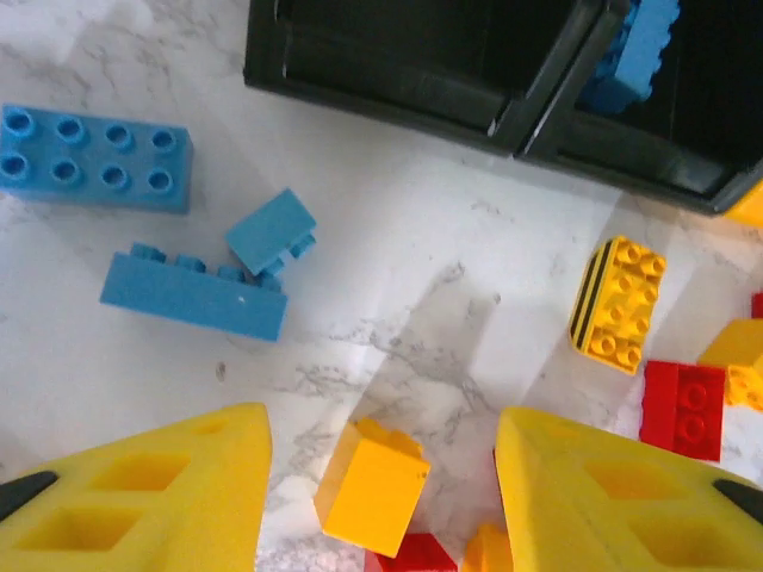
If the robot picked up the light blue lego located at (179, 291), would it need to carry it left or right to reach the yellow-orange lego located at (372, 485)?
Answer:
right
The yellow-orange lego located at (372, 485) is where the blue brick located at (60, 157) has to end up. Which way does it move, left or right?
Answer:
right
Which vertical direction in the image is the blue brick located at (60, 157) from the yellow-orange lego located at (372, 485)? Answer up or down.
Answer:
up
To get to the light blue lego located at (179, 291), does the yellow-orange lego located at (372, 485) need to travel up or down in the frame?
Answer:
up
